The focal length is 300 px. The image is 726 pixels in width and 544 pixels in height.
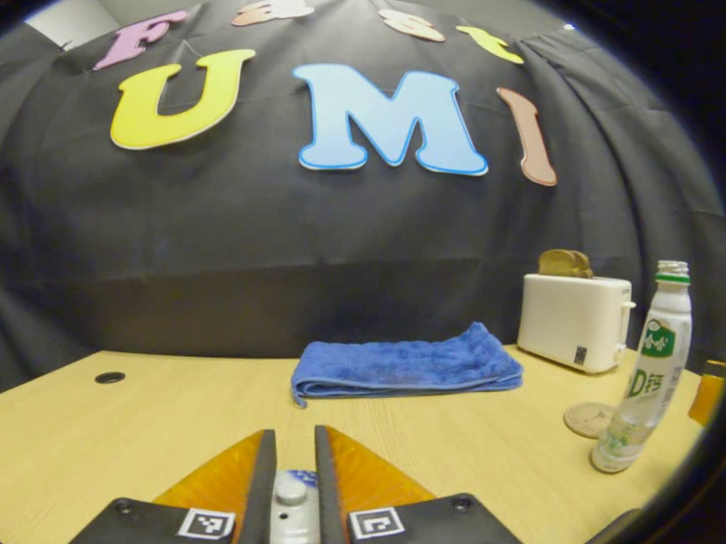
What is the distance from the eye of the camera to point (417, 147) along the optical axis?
21.49 inches

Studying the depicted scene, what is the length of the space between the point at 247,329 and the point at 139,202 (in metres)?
0.361

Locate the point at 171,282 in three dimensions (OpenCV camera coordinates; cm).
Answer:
(-34.8, 1.6, 46.5)

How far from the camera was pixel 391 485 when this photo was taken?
82 millimetres

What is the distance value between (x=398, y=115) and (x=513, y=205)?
0.319m

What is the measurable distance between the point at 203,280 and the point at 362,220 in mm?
312

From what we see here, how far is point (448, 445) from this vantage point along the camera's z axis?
0.255 meters

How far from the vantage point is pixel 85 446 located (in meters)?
0.157

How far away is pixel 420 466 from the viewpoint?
224mm

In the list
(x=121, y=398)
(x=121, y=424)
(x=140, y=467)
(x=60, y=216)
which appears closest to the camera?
(x=140, y=467)

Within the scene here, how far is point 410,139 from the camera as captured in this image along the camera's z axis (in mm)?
543

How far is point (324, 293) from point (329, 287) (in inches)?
0.62

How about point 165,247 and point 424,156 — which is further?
point 424,156

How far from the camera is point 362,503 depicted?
70mm

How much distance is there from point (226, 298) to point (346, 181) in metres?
0.328

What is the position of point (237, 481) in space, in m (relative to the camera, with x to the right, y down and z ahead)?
(-0.041, 0.088, 0.076)

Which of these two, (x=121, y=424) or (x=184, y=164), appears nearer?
(x=121, y=424)

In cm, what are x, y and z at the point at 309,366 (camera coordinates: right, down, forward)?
(-7.6, 16.2, 42.3)

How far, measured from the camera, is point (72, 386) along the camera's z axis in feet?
0.911

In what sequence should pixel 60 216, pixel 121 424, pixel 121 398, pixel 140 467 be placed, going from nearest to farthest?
pixel 140 467 < pixel 121 424 < pixel 121 398 < pixel 60 216

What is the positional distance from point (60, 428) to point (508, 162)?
3.175 ft

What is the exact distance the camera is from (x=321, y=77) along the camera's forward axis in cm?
51.8
